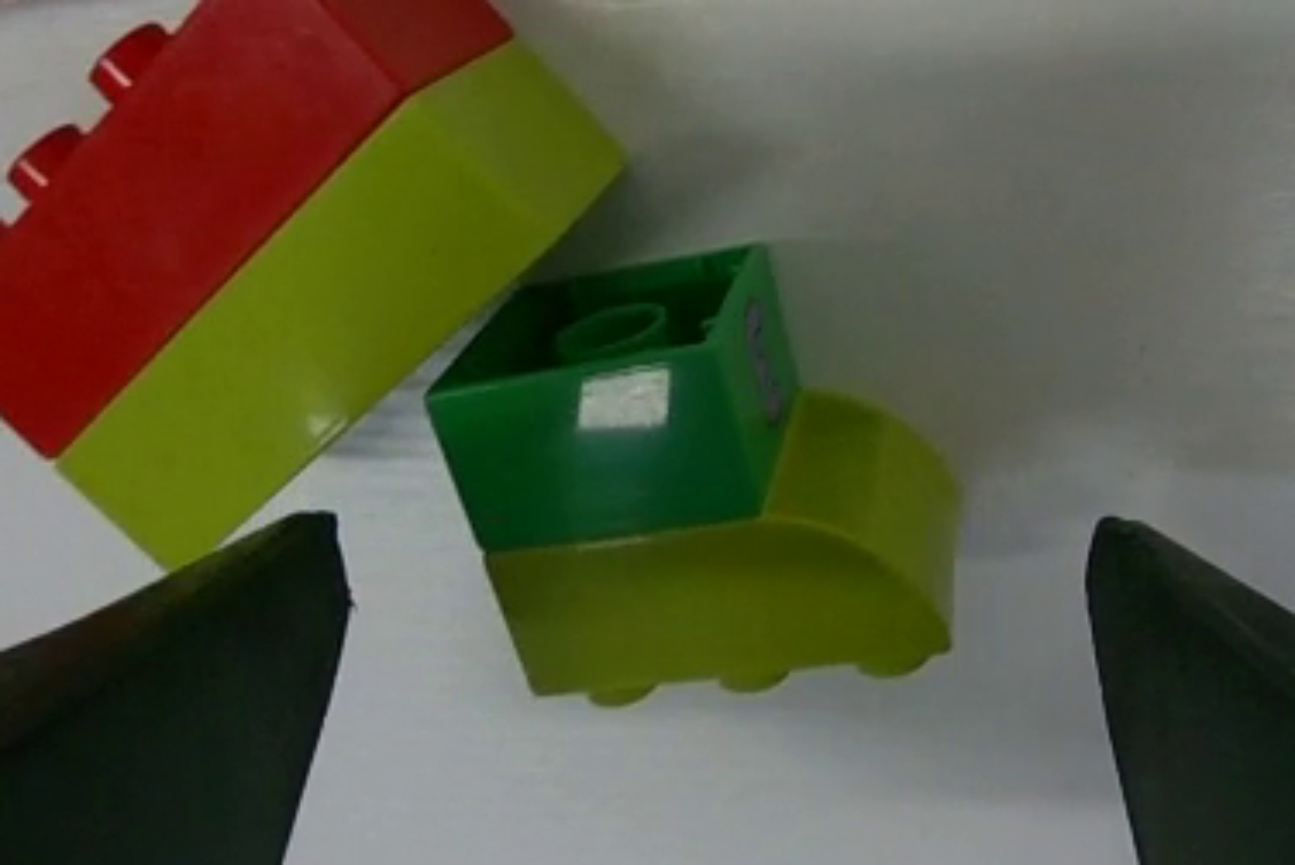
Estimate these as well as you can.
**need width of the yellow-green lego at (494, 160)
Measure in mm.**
19 millimetres

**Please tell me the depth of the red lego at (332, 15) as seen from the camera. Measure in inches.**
4.8 inches

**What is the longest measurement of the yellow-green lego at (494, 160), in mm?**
68 millimetres

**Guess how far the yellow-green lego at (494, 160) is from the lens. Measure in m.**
0.128 metres

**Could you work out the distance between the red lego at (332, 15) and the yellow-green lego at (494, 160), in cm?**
1.9 centimetres

